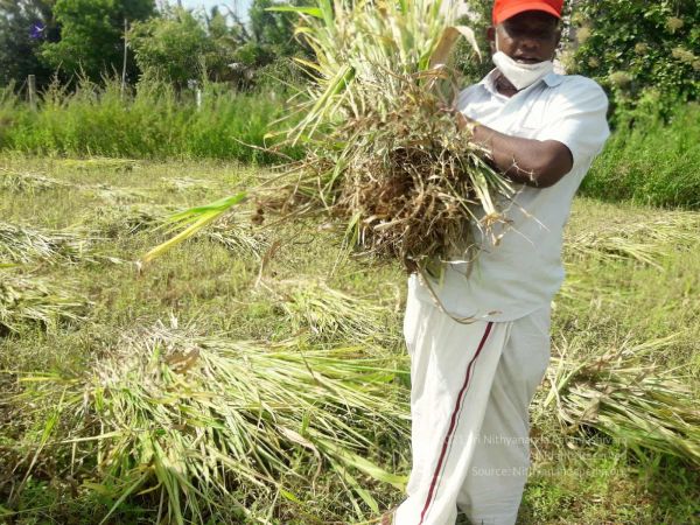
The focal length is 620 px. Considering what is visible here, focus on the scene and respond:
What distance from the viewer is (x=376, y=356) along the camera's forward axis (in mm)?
2797

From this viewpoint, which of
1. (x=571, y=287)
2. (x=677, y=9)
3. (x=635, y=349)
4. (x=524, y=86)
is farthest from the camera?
(x=677, y=9)

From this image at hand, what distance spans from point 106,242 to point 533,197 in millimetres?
3607

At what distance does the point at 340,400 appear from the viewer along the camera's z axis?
7.55 ft

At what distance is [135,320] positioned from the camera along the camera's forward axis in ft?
10.3

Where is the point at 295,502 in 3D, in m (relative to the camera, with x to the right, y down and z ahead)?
(-0.17, 0.76, 1.95)

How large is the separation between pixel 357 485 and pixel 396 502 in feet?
0.46

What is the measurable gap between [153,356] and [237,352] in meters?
0.33

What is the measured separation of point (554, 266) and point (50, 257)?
336 cm

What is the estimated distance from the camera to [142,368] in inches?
93.9

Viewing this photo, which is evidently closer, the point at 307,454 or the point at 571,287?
the point at 307,454

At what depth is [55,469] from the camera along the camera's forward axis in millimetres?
2008

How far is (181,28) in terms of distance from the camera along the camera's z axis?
1870cm

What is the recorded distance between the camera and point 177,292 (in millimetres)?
3574

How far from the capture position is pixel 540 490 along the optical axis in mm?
2098

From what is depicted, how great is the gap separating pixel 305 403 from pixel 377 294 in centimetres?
142

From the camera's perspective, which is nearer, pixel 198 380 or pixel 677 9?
pixel 198 380

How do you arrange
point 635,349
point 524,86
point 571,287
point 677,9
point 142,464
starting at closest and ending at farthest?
point 524,86 → point 142,464 → point 635,349 → point 571,287 → point 677,9

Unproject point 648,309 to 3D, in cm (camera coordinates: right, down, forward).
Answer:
(173, 27, 357)

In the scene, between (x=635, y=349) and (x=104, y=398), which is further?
(x=635, y=349)

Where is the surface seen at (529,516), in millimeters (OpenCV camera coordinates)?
(586, 830, 2014)

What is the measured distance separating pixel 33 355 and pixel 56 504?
1.03m

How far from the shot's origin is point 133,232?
4.69 meters
